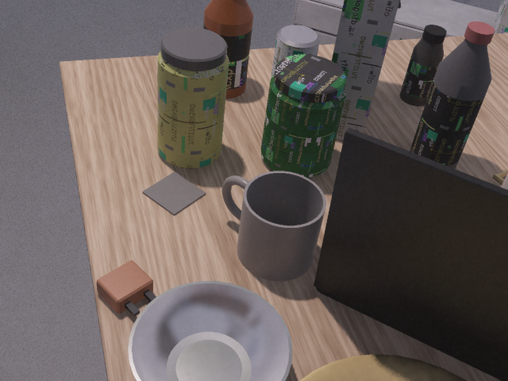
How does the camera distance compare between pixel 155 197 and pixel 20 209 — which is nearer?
pixel 155 197

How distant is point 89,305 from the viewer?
65.08 inches

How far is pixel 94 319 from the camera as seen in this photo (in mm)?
1624

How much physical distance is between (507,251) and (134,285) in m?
0.335

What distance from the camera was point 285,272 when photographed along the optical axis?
65.8 centimetres

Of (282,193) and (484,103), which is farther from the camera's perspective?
(484,103)

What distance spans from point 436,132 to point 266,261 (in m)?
0.288

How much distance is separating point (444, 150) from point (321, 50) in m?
0.318

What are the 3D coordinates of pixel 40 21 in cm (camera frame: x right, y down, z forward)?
(-89.0, -70.1, 268.7)

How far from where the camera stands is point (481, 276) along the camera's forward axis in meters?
0.527

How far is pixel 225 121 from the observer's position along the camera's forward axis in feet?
2.828

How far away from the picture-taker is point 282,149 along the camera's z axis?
2.496ft

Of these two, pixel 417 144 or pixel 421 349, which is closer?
pixel 421 349

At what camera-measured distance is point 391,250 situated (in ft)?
1.840

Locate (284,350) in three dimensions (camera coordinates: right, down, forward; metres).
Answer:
(0.027, 0.140, 0.565)

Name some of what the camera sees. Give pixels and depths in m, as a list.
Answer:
- charger (125,287): 0.615 m
- bottle (423,66): 0.895 m

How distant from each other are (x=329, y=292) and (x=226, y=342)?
0.119 meters

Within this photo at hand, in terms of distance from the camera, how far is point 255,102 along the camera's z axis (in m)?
0.903
